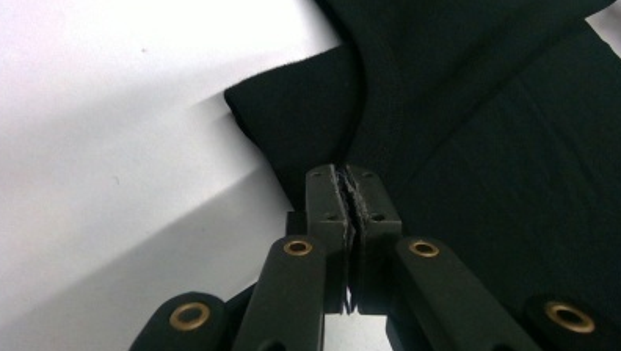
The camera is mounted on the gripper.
1. what is distance between pixel (356, 220) and pixel (436, 116)
(A) 119mm (B) 60mm
(A) 119mm
2. is pixel (264, 44) further away than 70mm from cam
(A) Yes (B) No
(A) Yes
3. For this image, determine the depth of pixel (436, 116).
(A) 180mm (B) 345mm
(A) 180mm
4. How far back from the lens is pixel (374, 21)?
(A) 64mm (B) 187mm (C) 37mm (D) 109mm
(B) 187mm
5. Guess how far pixel (535, 88) is from the lens.
(A) 52mm (B) 25mm (C) 111mm (D) 234mm
(D) 234mm
